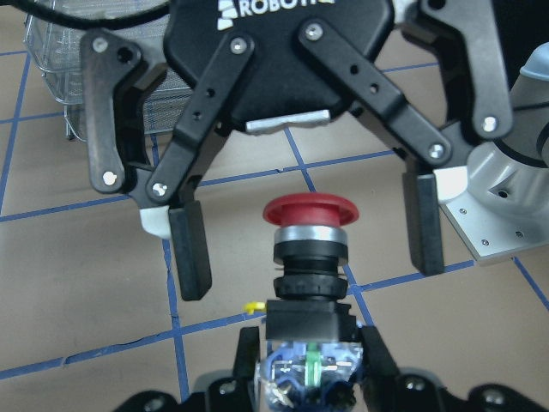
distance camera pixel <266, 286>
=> I'd say 21in.
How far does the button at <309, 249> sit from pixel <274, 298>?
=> Roughly 16in in a straight line.
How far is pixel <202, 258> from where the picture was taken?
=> Somewhere near 6in.
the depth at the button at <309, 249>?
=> About 6in from the camera.
